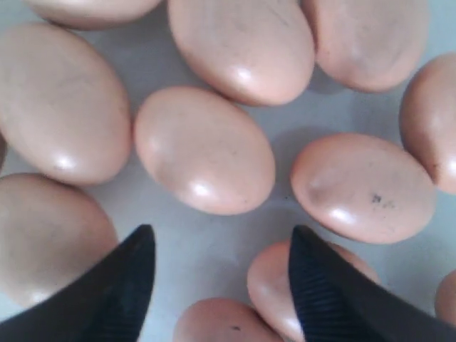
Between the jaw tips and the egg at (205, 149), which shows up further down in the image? In the image, the jaw tips appear further down.
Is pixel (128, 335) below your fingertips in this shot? Yes.
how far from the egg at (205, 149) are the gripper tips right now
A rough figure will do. It measures 0.04 metres.
